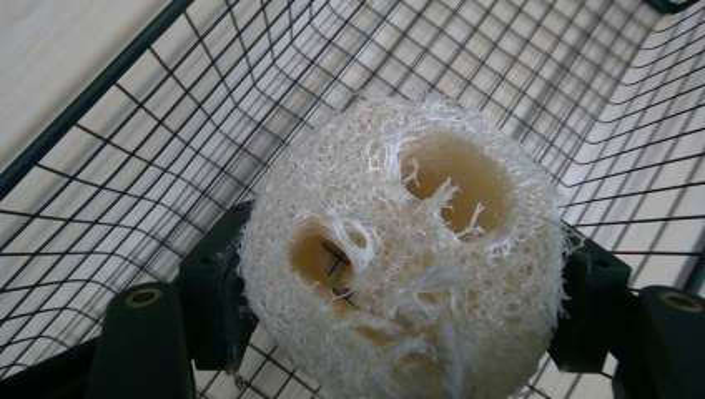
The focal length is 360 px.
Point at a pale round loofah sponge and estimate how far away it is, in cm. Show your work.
Position in the image: (403, 248)
Endpoints: (241, 247), (562, 247)
Apparent span = 562 − 241 = 321 px
Actual span ≈ 5.0 cm
Distance from the camera = focal length × actual span / apparent span = 360 × 5.0 / 321 = 5.6 cm
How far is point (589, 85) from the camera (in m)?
0.19
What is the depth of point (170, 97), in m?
0.16
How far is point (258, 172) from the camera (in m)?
0.16
